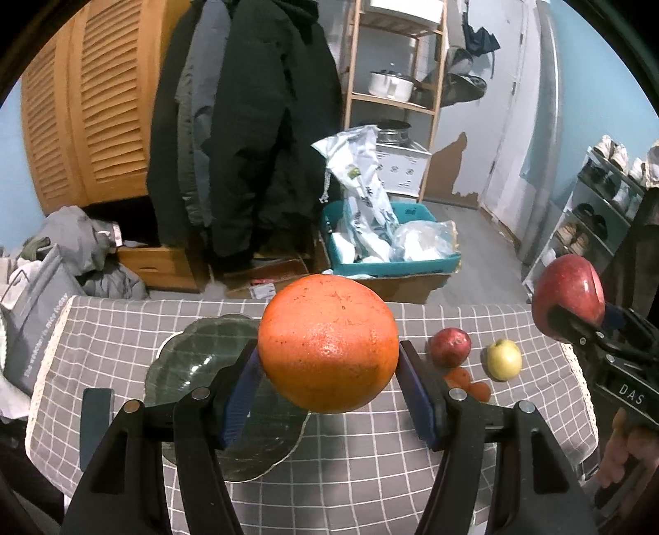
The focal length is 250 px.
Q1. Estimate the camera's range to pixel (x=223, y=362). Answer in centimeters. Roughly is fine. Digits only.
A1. 36

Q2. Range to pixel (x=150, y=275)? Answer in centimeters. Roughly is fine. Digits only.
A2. 80

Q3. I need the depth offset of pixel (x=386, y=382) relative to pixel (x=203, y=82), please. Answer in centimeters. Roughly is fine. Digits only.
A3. -27

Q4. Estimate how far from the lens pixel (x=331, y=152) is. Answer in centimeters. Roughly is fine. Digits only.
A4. 49

